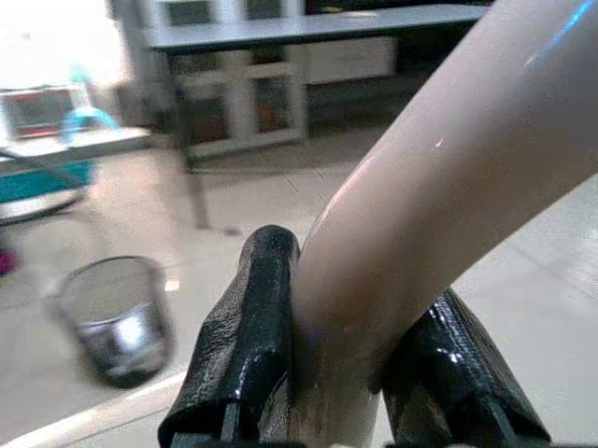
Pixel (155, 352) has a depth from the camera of 92 centimeters.
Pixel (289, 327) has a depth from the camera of 6 centimeters.
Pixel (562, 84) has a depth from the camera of 6 centimeters.
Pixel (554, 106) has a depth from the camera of 6 centimeters.
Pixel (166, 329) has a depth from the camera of 95 centimeters.
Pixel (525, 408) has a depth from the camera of 6 centimeters.
